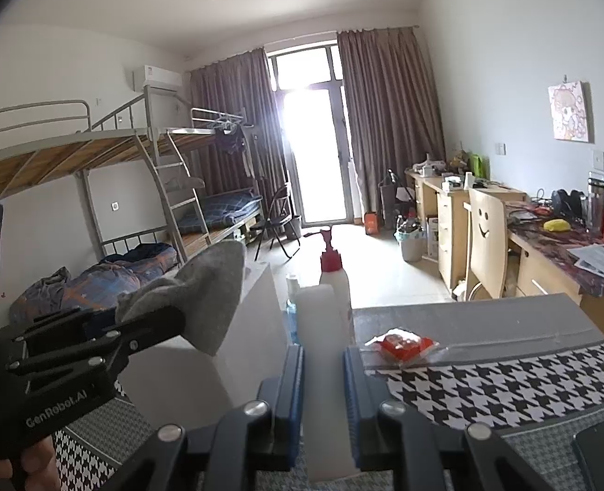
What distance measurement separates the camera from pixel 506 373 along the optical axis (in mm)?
277

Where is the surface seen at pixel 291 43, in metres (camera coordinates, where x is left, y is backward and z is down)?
(0.205, -3.205, -2.789)

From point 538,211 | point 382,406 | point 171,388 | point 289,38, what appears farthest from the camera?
point 289,38

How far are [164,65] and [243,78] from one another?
115.3 cm

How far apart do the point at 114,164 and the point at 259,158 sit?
1.87 m

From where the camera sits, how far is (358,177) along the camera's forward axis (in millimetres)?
3575

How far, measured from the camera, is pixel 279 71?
3.49m

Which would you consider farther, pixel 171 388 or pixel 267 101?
pixel 267 101

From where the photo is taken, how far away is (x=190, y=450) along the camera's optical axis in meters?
0.06

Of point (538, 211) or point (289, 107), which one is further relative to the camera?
point (289, 107)

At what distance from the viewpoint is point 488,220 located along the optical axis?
2.998 ft

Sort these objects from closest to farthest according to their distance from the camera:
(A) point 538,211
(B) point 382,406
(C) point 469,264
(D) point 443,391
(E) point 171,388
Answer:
1. (B) point 382,406
2. (E) point 171,388
3. (D) point 443,391
4. (A) point 538,211
5. (C) point 469,264

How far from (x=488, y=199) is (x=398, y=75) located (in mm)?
3000

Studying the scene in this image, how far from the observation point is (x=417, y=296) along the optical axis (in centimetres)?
187.3

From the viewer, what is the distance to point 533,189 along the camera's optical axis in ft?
4.28

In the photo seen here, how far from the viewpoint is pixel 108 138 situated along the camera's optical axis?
1389 millimetres

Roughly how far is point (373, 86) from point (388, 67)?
1.153 ft

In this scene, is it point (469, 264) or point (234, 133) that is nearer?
point (469, 264)

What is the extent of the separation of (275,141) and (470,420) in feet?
12.40

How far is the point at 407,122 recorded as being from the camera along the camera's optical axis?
3.24 m

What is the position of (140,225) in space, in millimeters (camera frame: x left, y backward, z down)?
(1787, -2793, -269)

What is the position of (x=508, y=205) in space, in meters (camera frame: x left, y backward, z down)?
(-0.920, -1.032, -0.210)

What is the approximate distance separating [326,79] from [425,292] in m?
3.07
